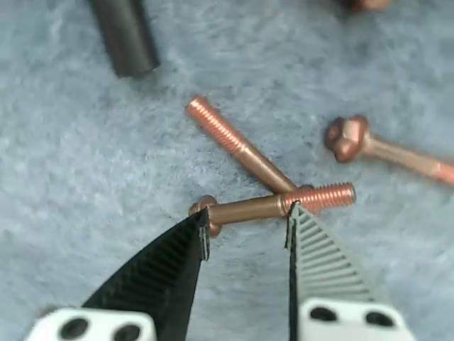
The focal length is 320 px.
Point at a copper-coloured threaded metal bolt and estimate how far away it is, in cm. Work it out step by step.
Pixel: (199, 109)
Edges: (191, 101), (286, 192)
Span in pixels = √((286 - 191)² + (192 - 101)²) = 132 px
Physical span ≈ 5.9 cm
Distance = focal length · physical span / span in pixels = 320 · 5.9 / 132 = 14.3 cm
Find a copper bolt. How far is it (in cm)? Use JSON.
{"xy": [349, 138], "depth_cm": 13.0}
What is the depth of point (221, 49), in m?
0.130
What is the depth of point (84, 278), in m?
0.203
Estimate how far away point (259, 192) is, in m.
0.158
